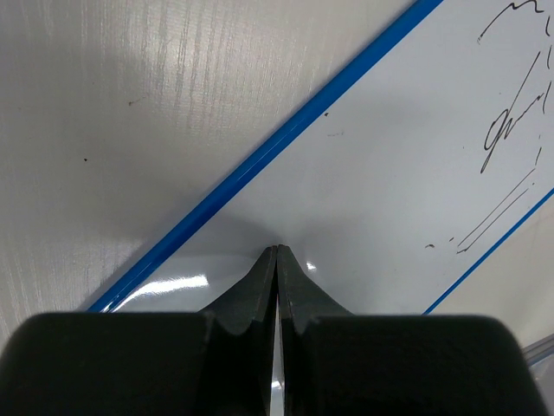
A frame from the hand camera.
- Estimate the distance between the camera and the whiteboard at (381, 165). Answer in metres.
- 0.142 meters
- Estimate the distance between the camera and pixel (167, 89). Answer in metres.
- 0.096 meters
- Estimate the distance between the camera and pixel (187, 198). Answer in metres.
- 0.116 meters
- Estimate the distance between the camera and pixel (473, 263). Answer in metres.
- 0.218 meters
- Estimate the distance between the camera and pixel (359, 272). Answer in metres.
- 0.171 meters
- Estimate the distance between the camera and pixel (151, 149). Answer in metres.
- 0.103 meters
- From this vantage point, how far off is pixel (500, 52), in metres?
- 0.139 meters
